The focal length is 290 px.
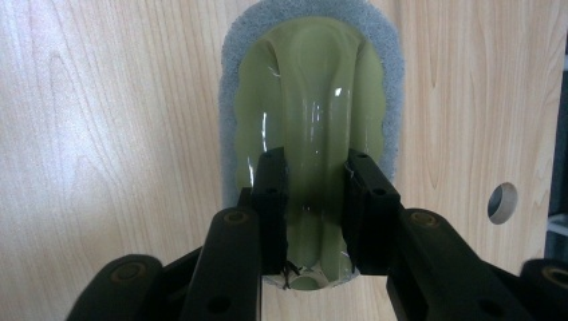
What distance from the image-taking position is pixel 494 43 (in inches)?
11.18

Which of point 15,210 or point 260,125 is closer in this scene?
point 260,125

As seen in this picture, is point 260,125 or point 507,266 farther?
point 507,266

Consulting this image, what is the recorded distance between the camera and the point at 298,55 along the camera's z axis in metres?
0.09

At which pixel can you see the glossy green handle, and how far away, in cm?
[315, 121], 9.3 cm

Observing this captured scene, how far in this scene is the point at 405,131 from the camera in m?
0.26

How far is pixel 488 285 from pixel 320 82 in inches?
2.64

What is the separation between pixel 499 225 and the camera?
340 millimetres

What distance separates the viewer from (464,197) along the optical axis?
0.31 metres

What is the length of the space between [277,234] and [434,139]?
0.822 ft

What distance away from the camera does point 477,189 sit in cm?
31.4

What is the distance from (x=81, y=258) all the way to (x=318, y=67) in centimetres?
19.4

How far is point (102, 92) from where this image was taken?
6.88 inches

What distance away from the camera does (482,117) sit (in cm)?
29.7

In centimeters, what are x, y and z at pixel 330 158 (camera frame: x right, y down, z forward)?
(1.5, -0.1, 9.4)

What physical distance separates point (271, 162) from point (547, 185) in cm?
42.8

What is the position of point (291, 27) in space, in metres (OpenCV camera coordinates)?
(0.003, -0.043, 0.094)

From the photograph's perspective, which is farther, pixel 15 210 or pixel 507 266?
pixel 507 266
